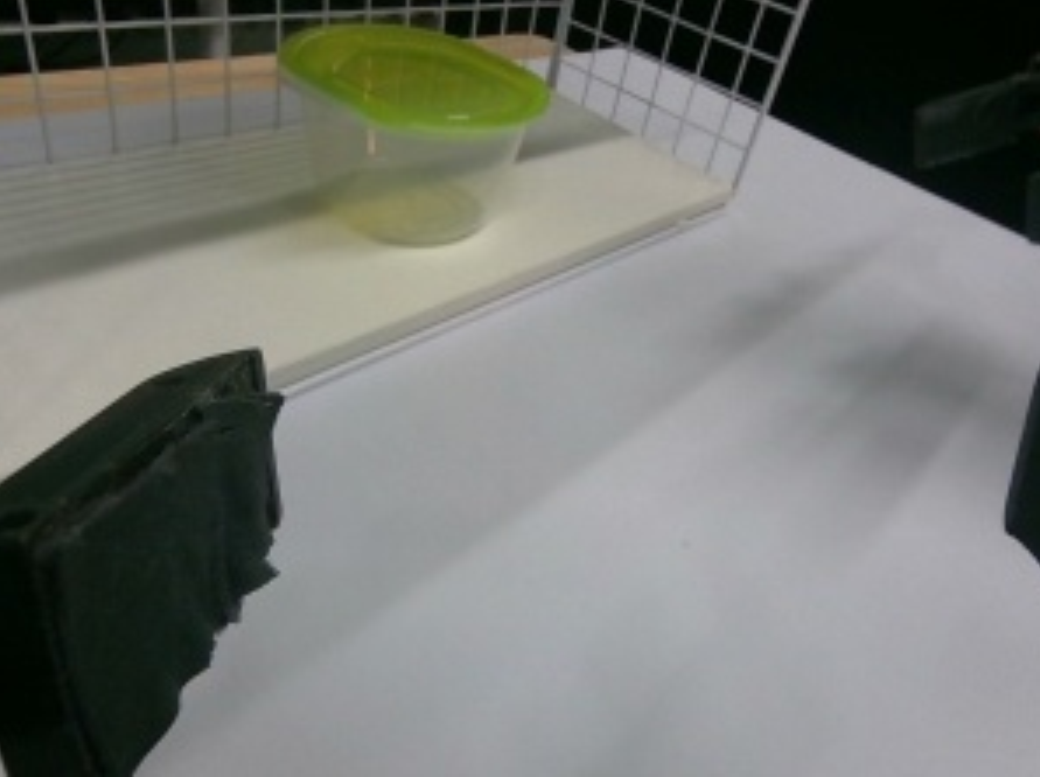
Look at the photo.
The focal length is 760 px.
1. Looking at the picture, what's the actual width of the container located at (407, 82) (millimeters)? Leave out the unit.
88
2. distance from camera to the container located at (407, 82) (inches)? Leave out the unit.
12.7
